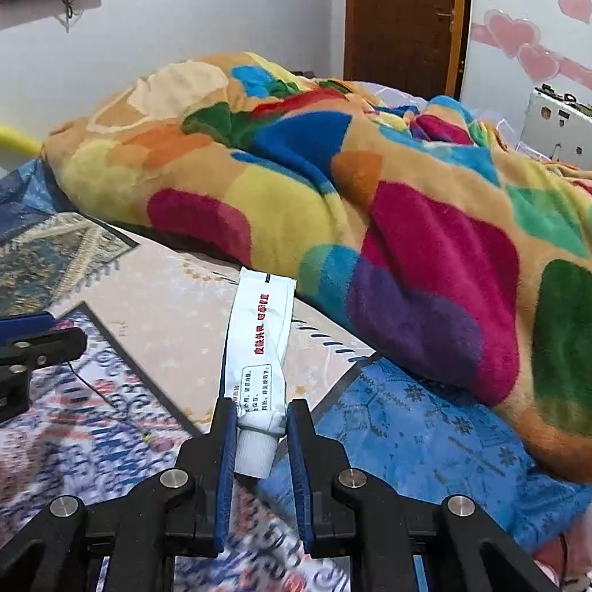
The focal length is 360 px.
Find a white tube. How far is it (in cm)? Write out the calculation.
Location: (261, 309)
Edge pixels: (224, 371), (283, 375)
Size in the image = √((283 − 224)² + (375 − 371)²) = 59 px
Physical size ≈ 2.4 cm
Distance = focal length × physical size ÷ size in the image = 360 × 2.4 ÷ 59 = 14.6 cm
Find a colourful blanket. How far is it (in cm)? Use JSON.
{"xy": [517, 281], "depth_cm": 21.5}
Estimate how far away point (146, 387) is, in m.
0.211
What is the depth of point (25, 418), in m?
0.195
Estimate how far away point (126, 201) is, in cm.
37.1
